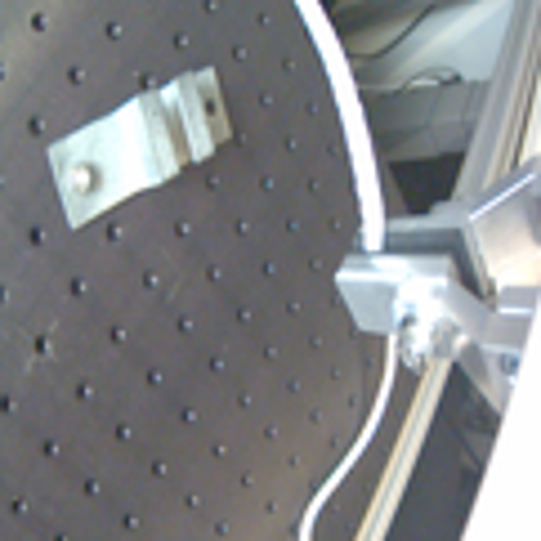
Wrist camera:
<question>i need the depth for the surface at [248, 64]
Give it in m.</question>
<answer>Depth: 0.245 m.</answer>
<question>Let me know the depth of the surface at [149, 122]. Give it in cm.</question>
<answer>Somewhere near 18.3 cm.</answer>
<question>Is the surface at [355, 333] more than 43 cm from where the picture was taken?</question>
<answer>No.</answer>
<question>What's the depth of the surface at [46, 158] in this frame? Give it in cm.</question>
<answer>18.2 cm, roughly.</answer>
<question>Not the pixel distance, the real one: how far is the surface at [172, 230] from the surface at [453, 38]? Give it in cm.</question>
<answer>About 101.0 cm, straight-line.</answer>
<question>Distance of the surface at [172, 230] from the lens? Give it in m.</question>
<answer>It's 0.221 m away.</answer>
